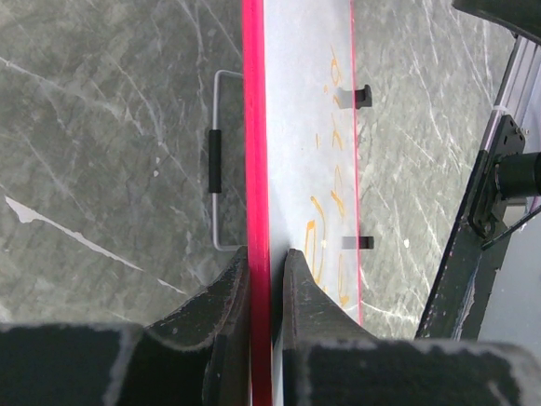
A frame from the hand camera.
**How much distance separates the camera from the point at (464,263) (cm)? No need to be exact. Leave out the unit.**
53

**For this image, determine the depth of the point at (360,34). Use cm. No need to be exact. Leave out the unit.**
45

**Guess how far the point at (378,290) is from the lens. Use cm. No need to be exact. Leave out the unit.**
45

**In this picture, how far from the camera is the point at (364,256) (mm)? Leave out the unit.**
435

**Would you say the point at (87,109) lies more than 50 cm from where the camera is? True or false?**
false

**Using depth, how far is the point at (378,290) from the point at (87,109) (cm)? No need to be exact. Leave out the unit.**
34

